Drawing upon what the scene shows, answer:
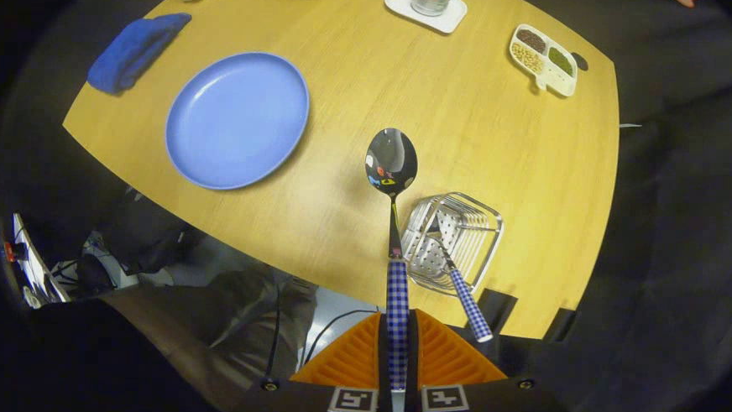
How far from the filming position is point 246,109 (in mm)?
327

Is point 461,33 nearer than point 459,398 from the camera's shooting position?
No

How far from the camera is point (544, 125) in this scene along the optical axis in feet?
1.20

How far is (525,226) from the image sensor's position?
35.4cm

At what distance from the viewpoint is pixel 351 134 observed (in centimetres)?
34.3

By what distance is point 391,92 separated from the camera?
0.35 meters

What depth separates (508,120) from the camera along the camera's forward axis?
14.19 inches

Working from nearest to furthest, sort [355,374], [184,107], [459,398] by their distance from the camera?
[459,398] < [355,374] < [184,107]

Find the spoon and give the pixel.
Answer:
(392,161)

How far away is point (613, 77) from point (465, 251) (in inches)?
25.09

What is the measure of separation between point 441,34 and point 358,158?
284mm

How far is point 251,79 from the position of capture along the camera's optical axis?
0.32m

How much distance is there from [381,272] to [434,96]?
285 millimetres

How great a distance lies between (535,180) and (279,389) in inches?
16.67

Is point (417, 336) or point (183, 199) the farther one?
point (183, 199)

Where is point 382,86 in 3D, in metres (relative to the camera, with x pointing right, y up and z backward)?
(0.018, 0.190, -0.347)

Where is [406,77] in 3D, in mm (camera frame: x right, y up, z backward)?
(53, 210, -350)

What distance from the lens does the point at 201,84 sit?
30.6 cm
